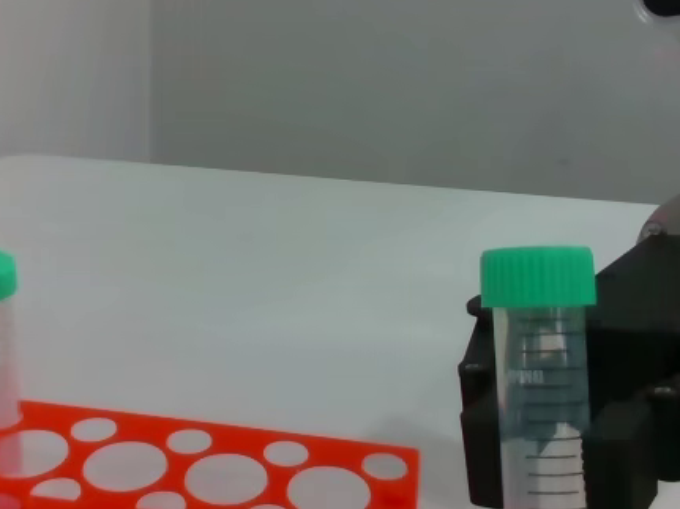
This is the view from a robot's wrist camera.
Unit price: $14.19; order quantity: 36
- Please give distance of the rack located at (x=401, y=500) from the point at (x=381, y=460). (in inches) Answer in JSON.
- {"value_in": 1.6}
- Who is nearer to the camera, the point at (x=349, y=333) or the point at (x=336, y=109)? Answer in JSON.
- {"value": "point at (x=349, y=333)"}
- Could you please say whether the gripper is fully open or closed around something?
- Closed around a tube.
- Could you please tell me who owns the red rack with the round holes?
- Sorry, the photo can't show that.
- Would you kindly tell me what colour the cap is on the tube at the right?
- It's green.
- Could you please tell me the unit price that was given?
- The unit price given is $14.19.
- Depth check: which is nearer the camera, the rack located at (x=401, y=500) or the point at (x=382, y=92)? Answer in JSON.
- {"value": "rack located at (x=401, y=500)"}
